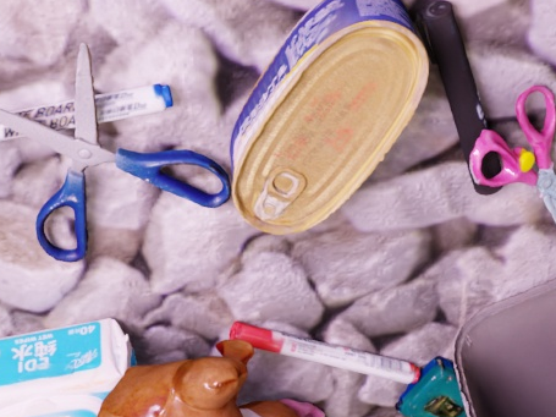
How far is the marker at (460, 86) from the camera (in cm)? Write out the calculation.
Edges: (433, 2), (487, 173)
Actual size across the line of sight ≈ 10.6 cm
Apparent size = √((487 − 433)² + (173 − 2)²) = 179 px
Focal length ≈ 1120 px
Distance = focal length × actual size ÷ apparent size = 1120 × 10.6 ÷ 179 = 66.3 cm
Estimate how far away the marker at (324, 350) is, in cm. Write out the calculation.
Edges: (229, 330), (418, 375)
Actual size across the line of sight ≈ 13.8 cm
Apparent size = √((418 − 229)² + (375 − 330)²) = 194 px
Distance = focal length × actual size ÷ apparent size = 1120 × 13.8 ÷ 194 = 79.7 cm
